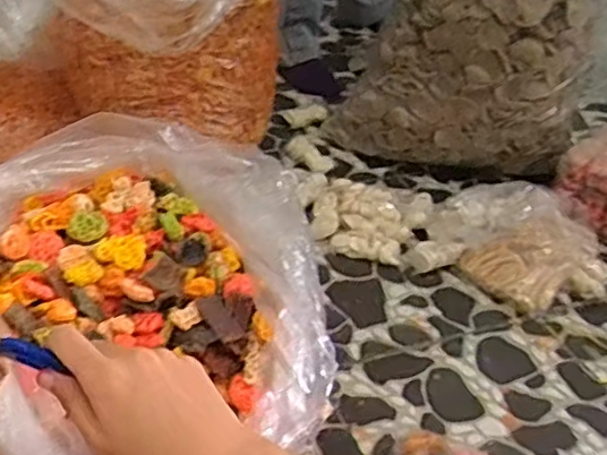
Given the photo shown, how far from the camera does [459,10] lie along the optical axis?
1.151 metres

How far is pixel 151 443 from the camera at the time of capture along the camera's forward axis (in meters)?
0.328

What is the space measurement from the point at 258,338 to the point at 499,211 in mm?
699

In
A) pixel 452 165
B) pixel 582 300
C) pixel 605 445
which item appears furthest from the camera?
pixel 452 165

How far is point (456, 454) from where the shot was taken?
0.867 m

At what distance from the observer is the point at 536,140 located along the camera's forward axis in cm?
131.3

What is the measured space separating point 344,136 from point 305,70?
310 mm

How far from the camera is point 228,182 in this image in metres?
0.662

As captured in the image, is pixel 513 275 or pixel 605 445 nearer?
pixel 605 445

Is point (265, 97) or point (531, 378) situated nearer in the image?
point (531, 378)

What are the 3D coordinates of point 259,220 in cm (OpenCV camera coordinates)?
(-4.1, -0.7, 61.8)

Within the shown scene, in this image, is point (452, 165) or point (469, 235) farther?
point (452, 165)

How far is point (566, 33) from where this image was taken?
1135 mm

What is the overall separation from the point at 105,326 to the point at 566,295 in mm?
816

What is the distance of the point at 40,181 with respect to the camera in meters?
0.653

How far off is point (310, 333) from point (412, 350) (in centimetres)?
52.9

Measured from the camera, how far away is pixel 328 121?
1.434 m

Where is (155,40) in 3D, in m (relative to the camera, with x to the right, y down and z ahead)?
(-0.213, -0.270, 0.963)

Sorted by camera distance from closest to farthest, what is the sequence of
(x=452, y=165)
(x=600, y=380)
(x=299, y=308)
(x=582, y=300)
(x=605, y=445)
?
1. (x=299, y=308)
2. (x=605, y=445)
3. (x=600, y=380)
4. (x=582, y=300)
5. (x=452, y=165)

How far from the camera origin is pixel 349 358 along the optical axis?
3.406ft

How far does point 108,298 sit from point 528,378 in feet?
2.096

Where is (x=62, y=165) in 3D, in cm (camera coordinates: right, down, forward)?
(-24.2, -6.2, 66.5)

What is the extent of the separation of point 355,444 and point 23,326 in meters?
0.511
